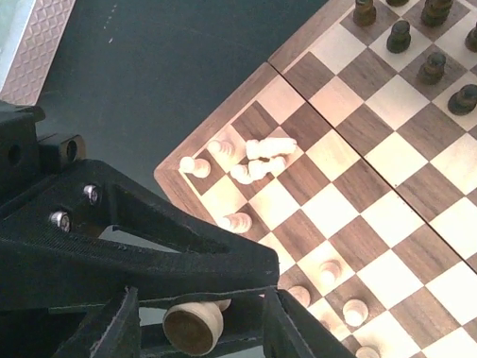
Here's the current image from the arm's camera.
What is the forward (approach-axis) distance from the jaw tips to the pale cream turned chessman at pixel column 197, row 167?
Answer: 209 mm
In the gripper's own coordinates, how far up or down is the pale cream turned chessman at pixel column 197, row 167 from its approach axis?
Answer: down by 53 mm
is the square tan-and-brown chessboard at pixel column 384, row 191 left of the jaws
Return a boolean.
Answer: false
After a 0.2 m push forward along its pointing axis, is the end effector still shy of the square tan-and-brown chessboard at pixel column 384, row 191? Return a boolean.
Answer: false
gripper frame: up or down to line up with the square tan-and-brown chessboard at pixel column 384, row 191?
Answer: down
